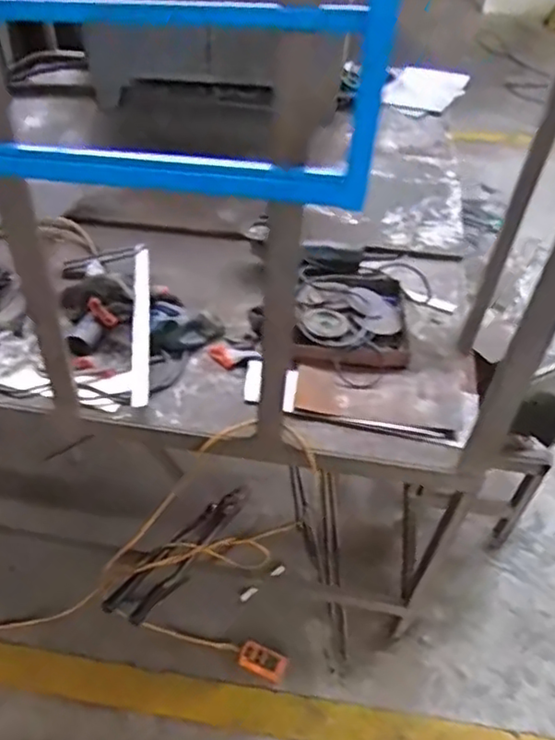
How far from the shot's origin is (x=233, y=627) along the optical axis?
164.6 cm

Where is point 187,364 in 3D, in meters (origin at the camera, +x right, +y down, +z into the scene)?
(-0.190, -0.010, 1.319)

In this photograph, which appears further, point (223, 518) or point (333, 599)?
point (223, 518)

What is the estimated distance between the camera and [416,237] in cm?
172.6

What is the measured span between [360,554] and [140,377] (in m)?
0.859

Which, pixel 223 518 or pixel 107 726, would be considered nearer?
pixel 107 726

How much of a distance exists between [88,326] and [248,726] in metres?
1.030

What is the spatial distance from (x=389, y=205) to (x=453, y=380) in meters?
0.711

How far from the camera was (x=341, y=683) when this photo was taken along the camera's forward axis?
5.190ft

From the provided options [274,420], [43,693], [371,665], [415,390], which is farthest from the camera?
[371,665]

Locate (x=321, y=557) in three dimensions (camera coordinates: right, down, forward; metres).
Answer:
(0.121, 0.526, 1.746)

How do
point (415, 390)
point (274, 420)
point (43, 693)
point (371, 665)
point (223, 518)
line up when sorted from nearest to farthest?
point (274, 420) < point (415, 390) < point (43, 693) < point (371, 665) < point (223, 518)

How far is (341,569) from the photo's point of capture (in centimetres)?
174.0

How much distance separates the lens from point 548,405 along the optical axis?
1479 mm

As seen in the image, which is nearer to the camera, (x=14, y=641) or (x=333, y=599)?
(x=14, y=641)

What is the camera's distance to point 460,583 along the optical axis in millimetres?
1912

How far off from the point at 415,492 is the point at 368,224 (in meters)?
0.758

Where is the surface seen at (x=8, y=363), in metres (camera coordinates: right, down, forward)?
(-0.554, -0.014, 1.256)

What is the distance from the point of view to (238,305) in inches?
62.49

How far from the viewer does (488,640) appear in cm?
167.9

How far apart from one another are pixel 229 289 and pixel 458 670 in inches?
43.92

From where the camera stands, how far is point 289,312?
1012mm

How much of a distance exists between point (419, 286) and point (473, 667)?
967 mm
